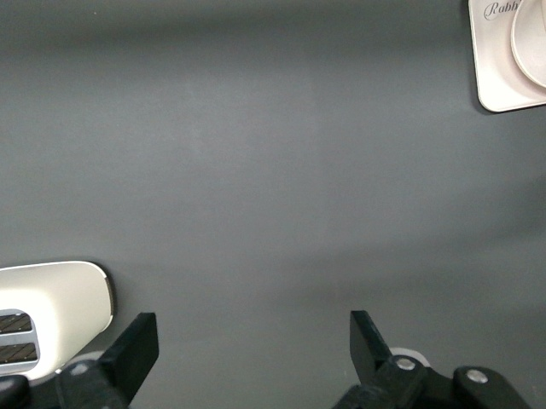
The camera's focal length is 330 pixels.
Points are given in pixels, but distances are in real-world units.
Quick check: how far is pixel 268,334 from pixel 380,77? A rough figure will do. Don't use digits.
five hundred one millimetres
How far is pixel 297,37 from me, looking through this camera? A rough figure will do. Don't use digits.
five hundred sixty-two millimetres
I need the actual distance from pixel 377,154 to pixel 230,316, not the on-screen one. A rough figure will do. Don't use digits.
three hundred ninety-three millimetres
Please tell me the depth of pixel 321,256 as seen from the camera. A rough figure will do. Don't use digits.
five hundred ninety-six millimetres
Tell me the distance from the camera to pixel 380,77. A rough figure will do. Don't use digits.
five hundred seventy-one millimetres
